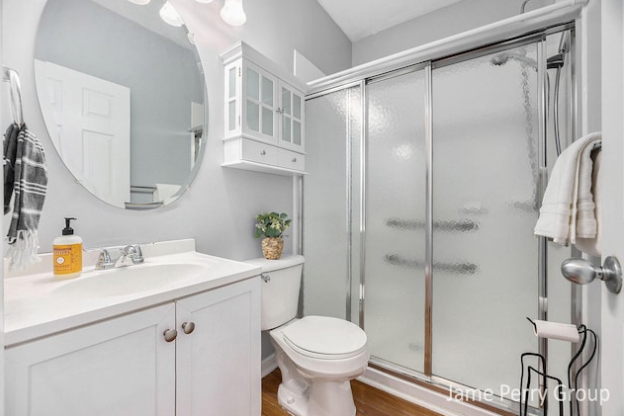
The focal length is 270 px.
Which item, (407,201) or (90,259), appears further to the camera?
(407,201)

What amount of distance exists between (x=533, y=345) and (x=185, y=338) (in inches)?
60.8

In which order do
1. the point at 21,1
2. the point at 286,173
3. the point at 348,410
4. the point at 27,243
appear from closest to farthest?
the point at 27,243 < the point at 21,1 < the point at 348,410 < the point at 286,173

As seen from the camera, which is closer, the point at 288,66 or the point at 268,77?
the point at 268,77

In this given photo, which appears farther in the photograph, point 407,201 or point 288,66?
point 288,66

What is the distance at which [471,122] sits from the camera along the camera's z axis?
4.72 feet

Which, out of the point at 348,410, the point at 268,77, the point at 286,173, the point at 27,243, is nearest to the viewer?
the point at 27,243

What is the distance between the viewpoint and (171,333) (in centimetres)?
73

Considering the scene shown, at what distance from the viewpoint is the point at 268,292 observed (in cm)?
142

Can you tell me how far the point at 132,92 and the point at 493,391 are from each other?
2.21 metres

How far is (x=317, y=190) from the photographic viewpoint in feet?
6.39

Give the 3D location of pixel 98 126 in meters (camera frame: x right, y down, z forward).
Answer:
(-0.81, -0.31, 1.01)

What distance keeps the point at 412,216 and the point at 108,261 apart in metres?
1.49

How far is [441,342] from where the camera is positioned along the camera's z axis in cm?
150

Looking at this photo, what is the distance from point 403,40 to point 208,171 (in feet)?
7.01

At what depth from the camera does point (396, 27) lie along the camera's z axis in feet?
7.88

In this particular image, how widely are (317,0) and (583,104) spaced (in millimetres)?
1964

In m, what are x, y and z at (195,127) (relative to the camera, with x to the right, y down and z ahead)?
(-0.58, -0.40, 1.32)

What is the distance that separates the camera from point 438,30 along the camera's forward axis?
2220mm

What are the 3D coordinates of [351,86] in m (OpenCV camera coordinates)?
(0.27, -0.83, 1.81)

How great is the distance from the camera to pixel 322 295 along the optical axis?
192cm

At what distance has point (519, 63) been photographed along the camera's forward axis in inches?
51.9

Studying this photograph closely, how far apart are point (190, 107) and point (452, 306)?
1.73m
